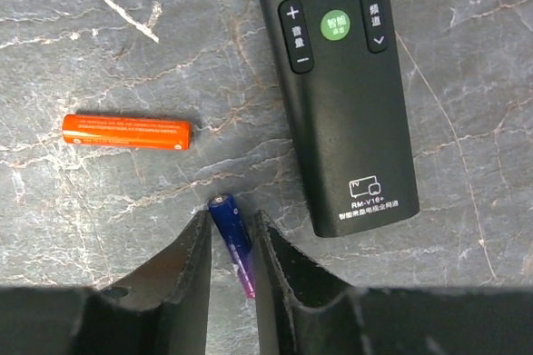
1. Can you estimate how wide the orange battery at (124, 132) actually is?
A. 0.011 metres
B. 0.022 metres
A
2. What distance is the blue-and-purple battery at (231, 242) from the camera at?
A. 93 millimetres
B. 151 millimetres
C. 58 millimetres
B
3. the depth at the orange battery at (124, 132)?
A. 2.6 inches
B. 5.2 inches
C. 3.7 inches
B
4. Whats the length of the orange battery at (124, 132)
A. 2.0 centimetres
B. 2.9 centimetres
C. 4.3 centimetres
C
